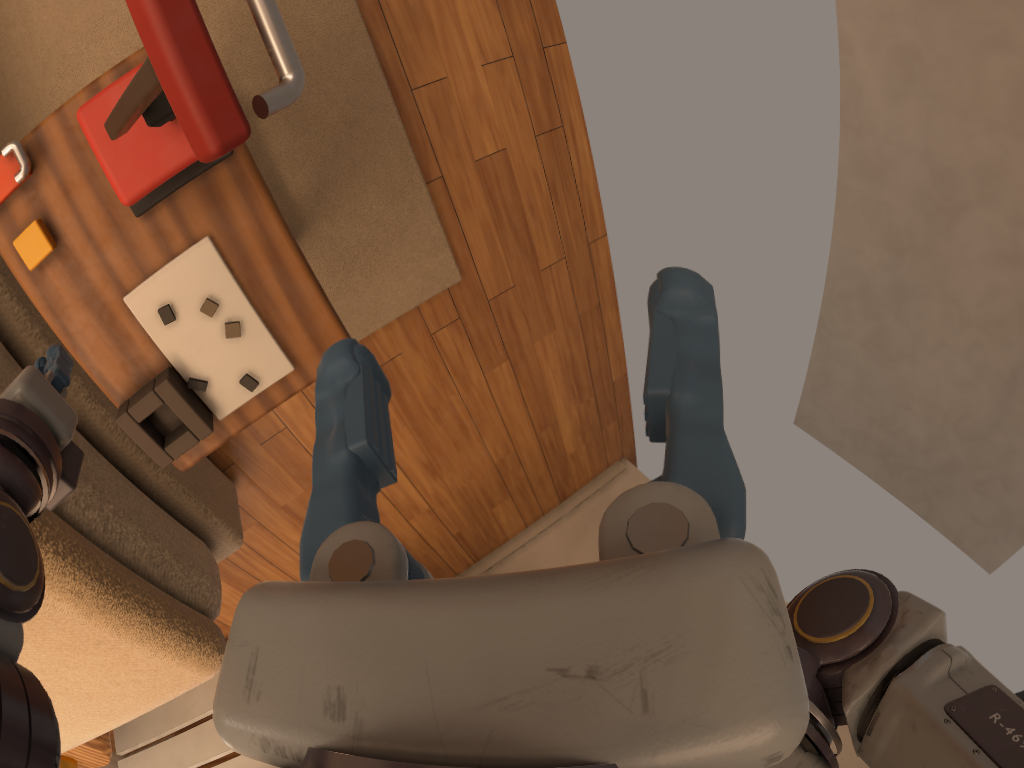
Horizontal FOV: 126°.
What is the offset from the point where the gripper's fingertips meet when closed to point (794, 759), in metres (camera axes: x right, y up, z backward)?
(0.163, -0.229, -0.047)

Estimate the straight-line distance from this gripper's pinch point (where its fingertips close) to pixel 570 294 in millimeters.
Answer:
1942

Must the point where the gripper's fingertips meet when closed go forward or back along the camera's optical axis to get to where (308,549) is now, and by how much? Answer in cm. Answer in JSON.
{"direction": "back", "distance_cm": 4.4}

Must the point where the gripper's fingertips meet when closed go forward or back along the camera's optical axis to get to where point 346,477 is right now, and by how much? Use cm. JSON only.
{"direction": "back", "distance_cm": 3.2}

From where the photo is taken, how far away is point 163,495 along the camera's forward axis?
42.27 inches

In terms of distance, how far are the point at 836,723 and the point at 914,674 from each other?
9.6cm

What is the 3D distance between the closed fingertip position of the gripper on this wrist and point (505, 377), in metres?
1.928

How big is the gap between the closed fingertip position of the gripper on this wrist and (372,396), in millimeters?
39

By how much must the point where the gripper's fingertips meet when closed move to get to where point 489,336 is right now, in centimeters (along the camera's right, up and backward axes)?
(-9.1, 18.0, -176.6)

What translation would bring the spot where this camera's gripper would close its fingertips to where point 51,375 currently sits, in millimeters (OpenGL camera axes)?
(-268, -8, -54)

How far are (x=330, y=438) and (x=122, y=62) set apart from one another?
660 millimetres

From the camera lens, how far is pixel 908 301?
2859 millimetres

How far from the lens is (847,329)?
3631 millimetres

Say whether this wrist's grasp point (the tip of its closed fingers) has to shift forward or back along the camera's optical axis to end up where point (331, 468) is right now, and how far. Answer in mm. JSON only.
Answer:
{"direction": "back", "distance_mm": 30}

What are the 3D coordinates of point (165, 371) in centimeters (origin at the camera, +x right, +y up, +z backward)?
(-51.9, 1.9, -56.2)

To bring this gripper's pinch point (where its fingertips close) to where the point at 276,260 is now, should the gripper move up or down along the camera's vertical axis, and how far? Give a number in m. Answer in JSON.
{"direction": "up", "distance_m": 0.166}

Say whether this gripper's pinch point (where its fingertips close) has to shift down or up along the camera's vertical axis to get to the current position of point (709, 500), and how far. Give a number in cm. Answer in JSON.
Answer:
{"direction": "down", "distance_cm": 3.1}

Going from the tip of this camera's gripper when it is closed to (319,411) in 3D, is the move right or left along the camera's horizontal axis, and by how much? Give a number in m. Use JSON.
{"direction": "left", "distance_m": 0.047}

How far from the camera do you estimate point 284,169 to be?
1.136 metres

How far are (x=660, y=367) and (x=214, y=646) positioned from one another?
1337 mm
